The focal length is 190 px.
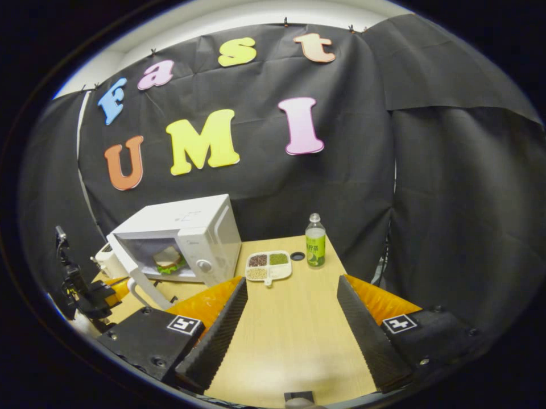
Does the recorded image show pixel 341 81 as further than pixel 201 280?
Yes

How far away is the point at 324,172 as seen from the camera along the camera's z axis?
2.564 feet

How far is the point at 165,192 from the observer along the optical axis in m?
0.815

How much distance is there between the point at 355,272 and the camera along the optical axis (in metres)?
0.968

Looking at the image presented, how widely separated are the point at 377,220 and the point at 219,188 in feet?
2.630

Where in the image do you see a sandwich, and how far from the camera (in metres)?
(168,259), 0.561 metres

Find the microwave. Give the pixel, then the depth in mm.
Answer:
(187, 227), 439 mm

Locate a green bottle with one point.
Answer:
(315,244)

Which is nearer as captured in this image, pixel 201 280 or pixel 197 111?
pixel 201 280

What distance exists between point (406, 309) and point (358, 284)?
0.158 feet

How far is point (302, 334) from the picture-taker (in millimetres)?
311

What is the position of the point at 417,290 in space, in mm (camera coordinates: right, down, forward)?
(679, 466, 564)

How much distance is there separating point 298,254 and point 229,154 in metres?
0.569

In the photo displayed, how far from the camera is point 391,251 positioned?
823mm

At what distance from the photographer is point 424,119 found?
1.423ft

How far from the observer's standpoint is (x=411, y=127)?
51.8 centimetres

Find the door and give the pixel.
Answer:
(139, 275)

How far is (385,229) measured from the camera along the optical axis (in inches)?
32.32

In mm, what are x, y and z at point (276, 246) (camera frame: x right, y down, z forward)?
(11, 189, 711)

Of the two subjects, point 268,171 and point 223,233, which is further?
point 268,171

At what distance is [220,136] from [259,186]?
320 mm
